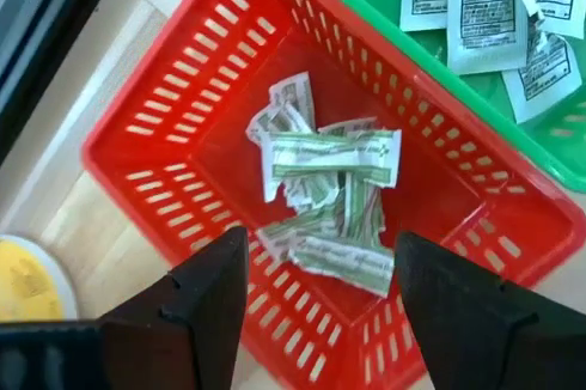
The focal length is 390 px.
<question>Compared with panning right, does panning the camera left carry less or more chance of the bandage packet @ [541, 84] blocking the middle of the view?</question>
<answer>less</answer>
<question>If x increases rightward in the image, is the image x of the green-striped packet @ [330, 257] minus the image x of the bandage packet @ [541, 84] positive or negative?</question>
<answer>negative</answer>
<question>For a loop over y counting down from height-1 in top-left-origin pixel coordinates, which is reached first, the green-striped packet @ [330, 257] or the bandage packet @ [541, 84]?</question>
<answer>the green-striped packet</answer>
